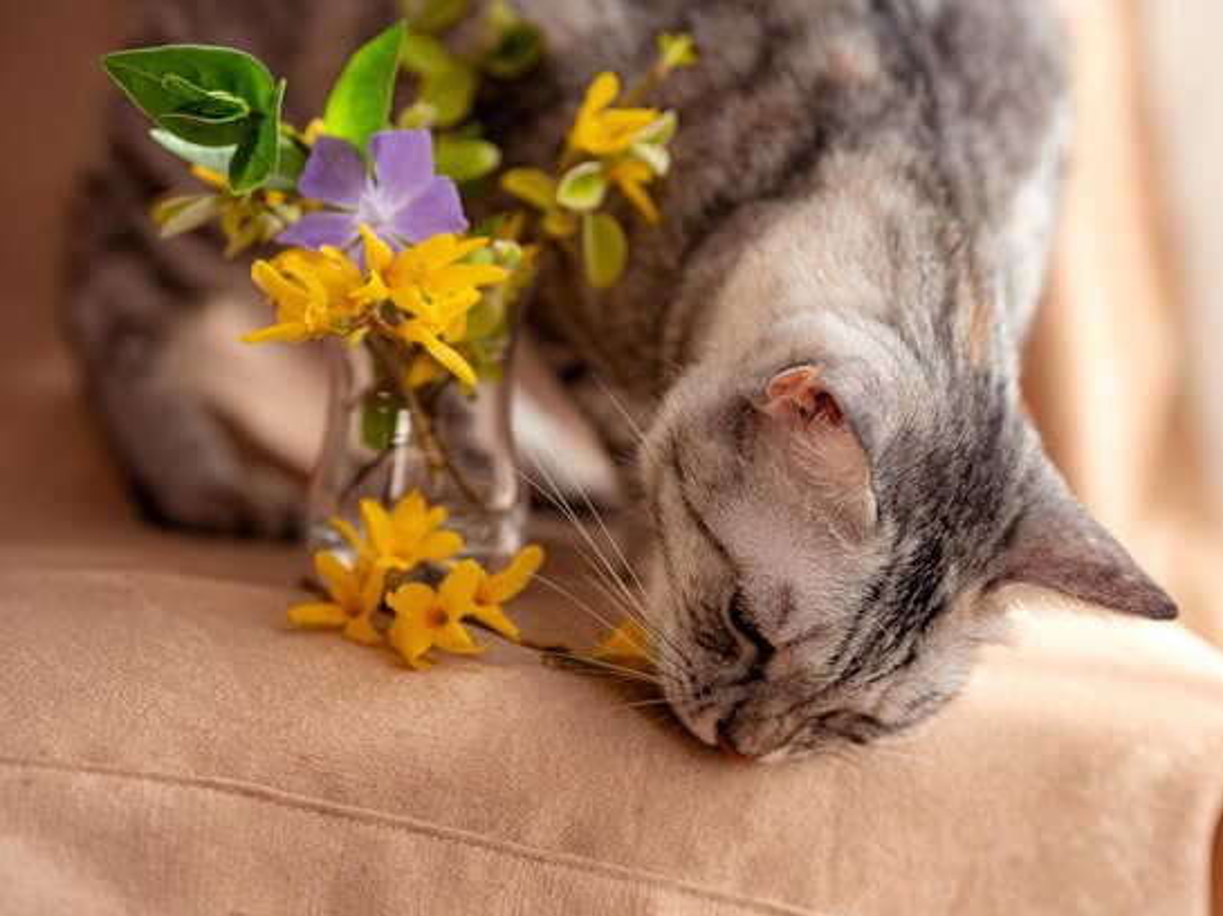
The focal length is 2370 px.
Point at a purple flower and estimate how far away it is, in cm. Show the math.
Pixel: (378, 194)
Edge pixels: (299, 191), (456, 189)
Span in the image = sqrt((456 - 299)^2 + (191 - 189)^2) = 157 px
True span: about 3.5 cm
Distance = focal length * true span / span in the image = 2370 * 3.5 / 157 = 52.8 cm
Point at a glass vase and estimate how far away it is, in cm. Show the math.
Pixel: (418, 447)
Edge pixels: (328, 414), (523, 488)
Span in the image = sqrt((523 - 328)^2 + (488 - 414)^2) = 209 px
True span: about 5.2 cm
Distance = focal length * true span / span in the image = 2370 * 5.2 / 209 = 59.0 cm
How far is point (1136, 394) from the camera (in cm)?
79.0
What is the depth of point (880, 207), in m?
0.602
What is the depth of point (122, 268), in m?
0.752
